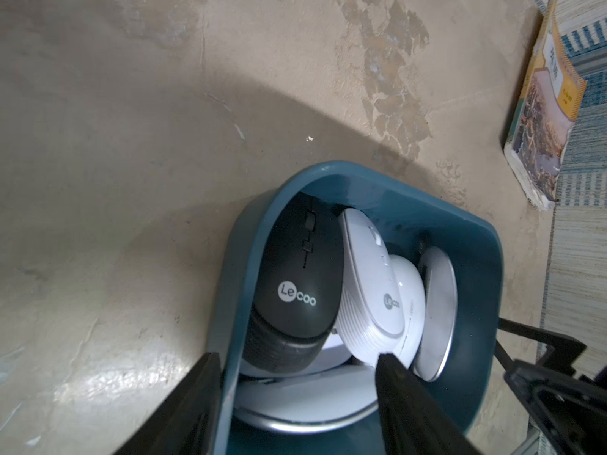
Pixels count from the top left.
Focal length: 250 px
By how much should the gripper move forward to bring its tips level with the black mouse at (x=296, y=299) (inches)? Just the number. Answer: 1.2
